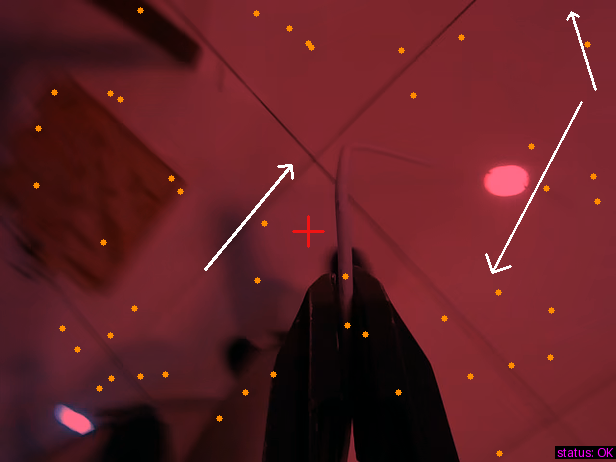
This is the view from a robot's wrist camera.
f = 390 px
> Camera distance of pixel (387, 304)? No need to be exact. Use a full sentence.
The distance from the camera to pixel (387, 304) comes out to 84 millimetres.
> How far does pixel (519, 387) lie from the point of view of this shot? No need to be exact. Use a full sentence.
The distance from the camera to pixel (519, 387) comes out to 615 millimetres.
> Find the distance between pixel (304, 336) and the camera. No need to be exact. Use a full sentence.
In this image, the depth of pixel (304, 336) is roughly 77 millimetres.
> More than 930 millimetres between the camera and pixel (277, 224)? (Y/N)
N
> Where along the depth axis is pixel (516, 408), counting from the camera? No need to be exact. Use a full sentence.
Seen from the camera, pixel (516, 408) lies at a depth of 618 millimetres.
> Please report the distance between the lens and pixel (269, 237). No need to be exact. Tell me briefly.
Pixel (269, 237) lies at roughly 678 millimetres from the camera.
